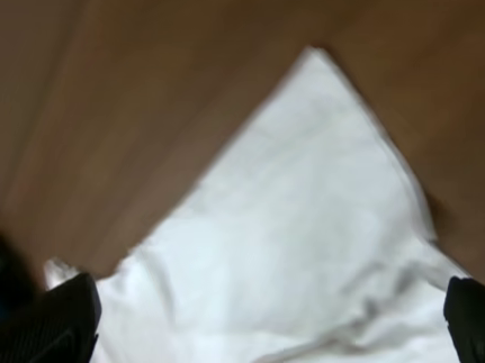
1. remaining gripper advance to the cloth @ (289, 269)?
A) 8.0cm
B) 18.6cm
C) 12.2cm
B
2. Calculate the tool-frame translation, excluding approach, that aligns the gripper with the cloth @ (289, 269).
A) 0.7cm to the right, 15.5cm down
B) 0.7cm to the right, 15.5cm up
A
